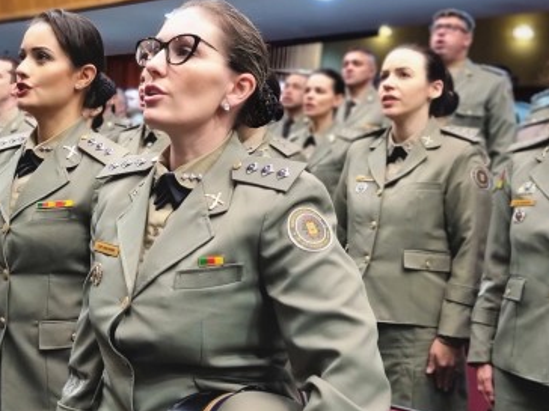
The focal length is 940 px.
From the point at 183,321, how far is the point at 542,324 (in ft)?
4.03

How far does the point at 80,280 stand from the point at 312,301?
2.50ft

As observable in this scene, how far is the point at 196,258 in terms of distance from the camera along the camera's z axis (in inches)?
50.4

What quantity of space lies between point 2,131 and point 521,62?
7.79 ft

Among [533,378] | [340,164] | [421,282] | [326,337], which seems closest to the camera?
[326,337]

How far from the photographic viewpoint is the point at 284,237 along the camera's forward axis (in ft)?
4.12

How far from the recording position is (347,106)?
173 inches

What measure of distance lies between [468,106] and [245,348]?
9.69 ft

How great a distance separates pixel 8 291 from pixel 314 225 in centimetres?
84

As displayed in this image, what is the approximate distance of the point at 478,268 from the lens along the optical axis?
267 cm

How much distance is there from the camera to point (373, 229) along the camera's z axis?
2725mm

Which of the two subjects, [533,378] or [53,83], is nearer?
[53,83]

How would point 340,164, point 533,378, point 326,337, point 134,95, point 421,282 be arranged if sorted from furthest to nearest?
point 340,164, point 421,282, point 533,378, point 134,95, point 326,337

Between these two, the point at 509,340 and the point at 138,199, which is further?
the point at 509,340

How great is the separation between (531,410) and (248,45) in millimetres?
1330

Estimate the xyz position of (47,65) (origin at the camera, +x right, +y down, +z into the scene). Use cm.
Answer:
(-46, -28, 187)

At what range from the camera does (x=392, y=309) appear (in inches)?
105

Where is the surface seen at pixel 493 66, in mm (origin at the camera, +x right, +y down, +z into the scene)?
(960, -616, 4266)

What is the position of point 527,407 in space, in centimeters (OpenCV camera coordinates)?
(58, 47, 230)

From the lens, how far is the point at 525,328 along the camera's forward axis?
229cm

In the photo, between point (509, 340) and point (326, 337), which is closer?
point (326, 337)

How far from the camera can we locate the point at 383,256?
8.82 ft

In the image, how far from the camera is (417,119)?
282 cm
